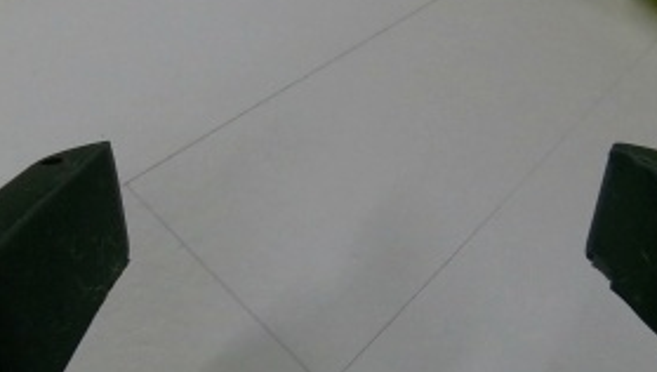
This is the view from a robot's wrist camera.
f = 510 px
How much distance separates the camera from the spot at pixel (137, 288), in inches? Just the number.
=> 5.7
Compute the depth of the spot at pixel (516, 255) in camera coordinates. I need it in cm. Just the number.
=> 17.1
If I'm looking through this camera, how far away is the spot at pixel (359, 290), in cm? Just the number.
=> 15.5
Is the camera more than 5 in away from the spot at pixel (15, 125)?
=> yes
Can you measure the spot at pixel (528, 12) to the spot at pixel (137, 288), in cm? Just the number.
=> 22.8
